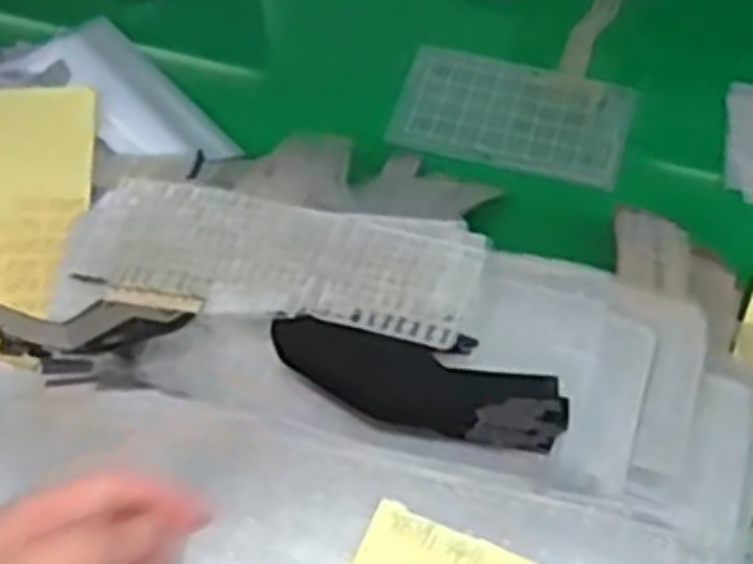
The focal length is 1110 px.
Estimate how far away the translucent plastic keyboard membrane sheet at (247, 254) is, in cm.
65.9
